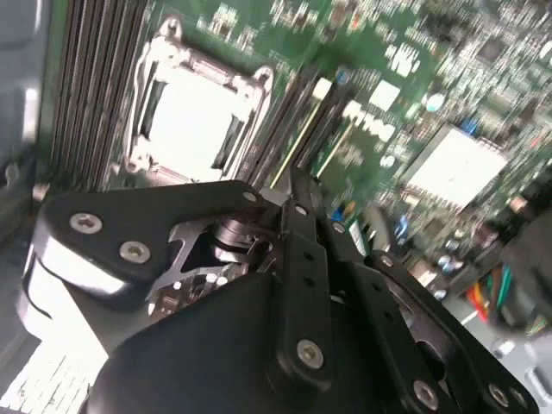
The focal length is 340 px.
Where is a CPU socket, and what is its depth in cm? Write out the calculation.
Pixel: (198, 111)
Opposite edges: (134, 85), (251, 142)
Size in pixels = sqrt((251 - 134)^2 + (142 - 85)^2) = 130 px
Physical size: about 7.6 cm
Distance from the camera = focal length * physical size / size in pixels = 340 * 7.6 / 130 = 19.9 cm
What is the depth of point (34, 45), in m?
0.185
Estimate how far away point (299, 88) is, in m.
0.196
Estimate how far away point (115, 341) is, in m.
0.068
